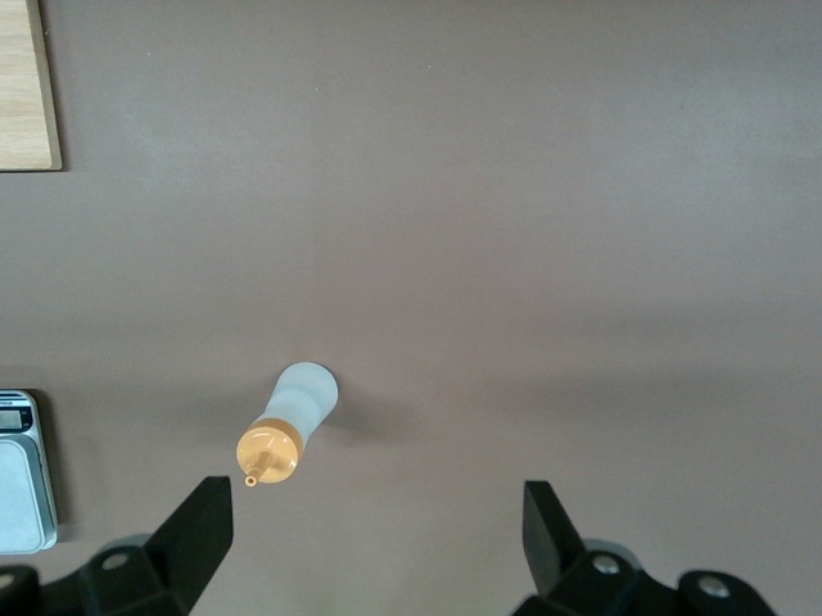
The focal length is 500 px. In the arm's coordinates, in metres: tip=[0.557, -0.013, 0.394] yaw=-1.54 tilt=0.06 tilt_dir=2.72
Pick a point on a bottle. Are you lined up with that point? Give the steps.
Bottle: at (303, 398)
Where the gripper would land: (410, 303)
Offset right in the picture: about -0.105 m
Offset up in the picture: about -0.082 m
Picture right, in the arm's axes = (cos(yaw), sin(yaw)) = (cos(-1.54), sin(-1.54)) = (0.031, -1.000)
Picture up, in the arm's axes = (-sin(yaw), cos(yaw)) = (1.000, 0.031)
Move = offset right * picture right + offset up * picture up = -0.105 * (0.031, -1.000) + (-0.082) * (1.000, 0.031) = (-0.085, 0.102) m
Target = tip + move = (0.557, -0.013) + (-0.085, 0.102) = (0.472, 0.089) m
Distance to move = sqrt((-0.085)^2 + 0.102^2) = 0.133 m
Lined up (within 0.02 m)? 0.133 >= 0.02, so no
